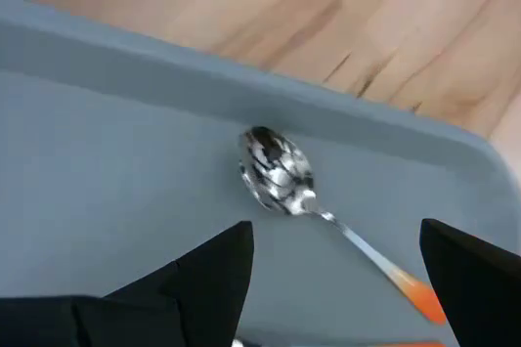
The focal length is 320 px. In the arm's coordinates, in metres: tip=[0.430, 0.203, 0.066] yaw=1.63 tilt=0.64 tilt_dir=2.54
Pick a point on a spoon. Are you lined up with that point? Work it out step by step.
Spoon: at (278, 181)
Where the gripper would land if it went straight down: (279, 231)
Offset right in the image ≈ -0.010 m
Offset up in the image ≈ 0.022 m
Image right, in the arm's axes = (cos(yaw), sin(yaw)) = (cos(1.63), sin(1.63)) = (-0.059, 0.998)
Image up, in the arm's axes = (-sin(yaw), cos(yaw)) = (-0.998, -0.059)
Move = offset right × image right + offset up × image up = -0.010 × (-0.059, 0.998) + 0.022 × (-0.998, -0.059) = (-0.021, -0.011) m
Goal = tip + move = (0.430, 0.203) + (-0.021, -0.011) = (0.409, 0.192) m
Length of the move = √((-0.021)² + (-0.011)²) = 0.024 m
Lined up (within 0.02 m)? 0.024 ≥ 0.02, so no
